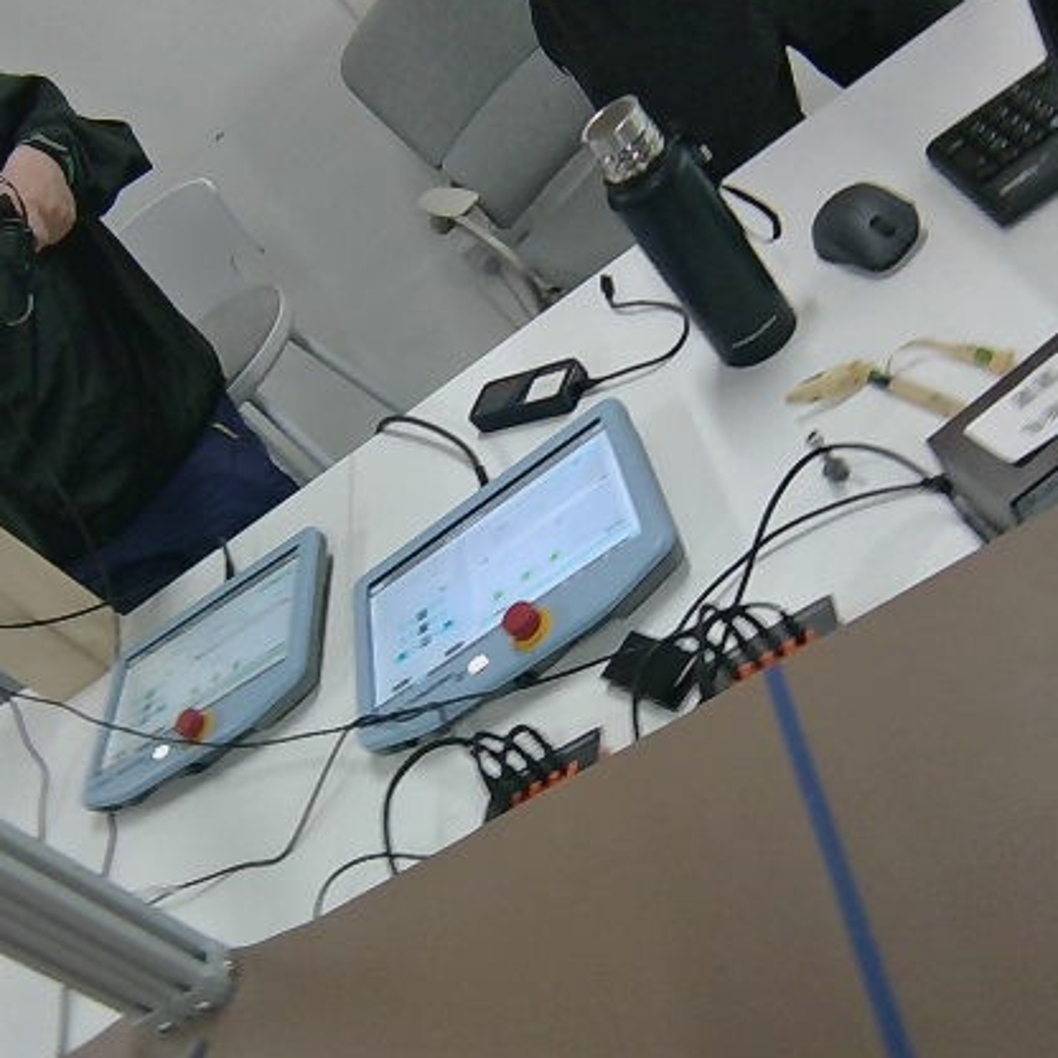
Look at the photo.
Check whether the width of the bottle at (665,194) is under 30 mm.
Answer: No
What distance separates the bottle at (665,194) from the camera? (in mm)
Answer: 850 mm, roughly.
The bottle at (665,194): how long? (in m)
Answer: Approximately 0.231 m.
